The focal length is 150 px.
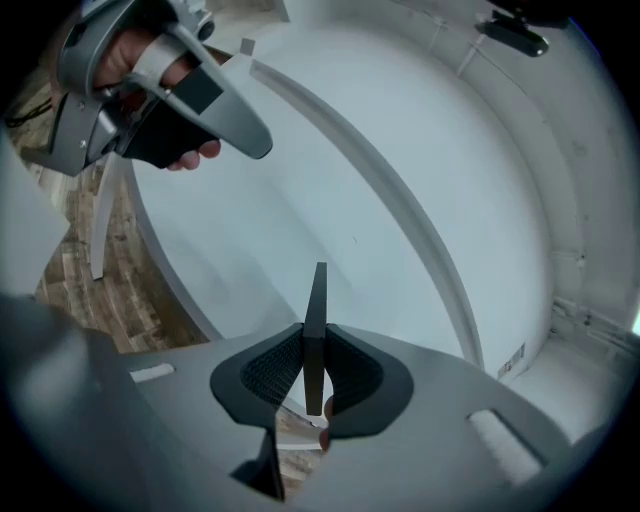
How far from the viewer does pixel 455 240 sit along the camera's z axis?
83.0 cm

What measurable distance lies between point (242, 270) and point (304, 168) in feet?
2.957

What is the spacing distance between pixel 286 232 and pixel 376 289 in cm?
78.3

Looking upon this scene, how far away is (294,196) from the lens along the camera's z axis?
1081mm

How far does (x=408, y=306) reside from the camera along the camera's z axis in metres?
1.049

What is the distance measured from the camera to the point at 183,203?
36.85 inches

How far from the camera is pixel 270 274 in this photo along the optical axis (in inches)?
42.27

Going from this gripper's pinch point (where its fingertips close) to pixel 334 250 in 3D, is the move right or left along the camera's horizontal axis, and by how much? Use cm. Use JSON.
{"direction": "right", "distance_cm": 13.3}

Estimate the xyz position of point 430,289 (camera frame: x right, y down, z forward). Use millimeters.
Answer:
(896, 277, 1010)

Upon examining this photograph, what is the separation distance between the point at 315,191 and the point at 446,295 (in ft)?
4.412

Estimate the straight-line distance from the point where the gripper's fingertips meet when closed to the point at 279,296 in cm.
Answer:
105.2

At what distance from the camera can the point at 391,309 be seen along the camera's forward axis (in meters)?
1.071

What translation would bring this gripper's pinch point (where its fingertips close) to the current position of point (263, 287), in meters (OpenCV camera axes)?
(-0.396, 0.195, 0.975)

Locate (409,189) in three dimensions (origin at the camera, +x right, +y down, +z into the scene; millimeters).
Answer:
(601, -424, 846)

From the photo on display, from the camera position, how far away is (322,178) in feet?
3.418

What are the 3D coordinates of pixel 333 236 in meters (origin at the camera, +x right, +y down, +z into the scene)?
(0.118, -0.130, 1.074)

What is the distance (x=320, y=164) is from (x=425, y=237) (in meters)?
0.958

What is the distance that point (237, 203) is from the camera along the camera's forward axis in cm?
100.5

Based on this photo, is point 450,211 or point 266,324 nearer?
point 450,211

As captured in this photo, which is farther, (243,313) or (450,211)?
(243,313)

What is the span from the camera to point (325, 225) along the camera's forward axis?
1074 mm

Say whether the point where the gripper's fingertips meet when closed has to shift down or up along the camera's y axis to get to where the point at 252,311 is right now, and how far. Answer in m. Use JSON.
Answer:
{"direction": "down", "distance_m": 0.391}

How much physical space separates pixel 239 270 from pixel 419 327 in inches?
60.08

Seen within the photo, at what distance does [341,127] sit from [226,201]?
41.68 inches

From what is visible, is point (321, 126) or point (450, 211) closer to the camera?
point (450, 211)
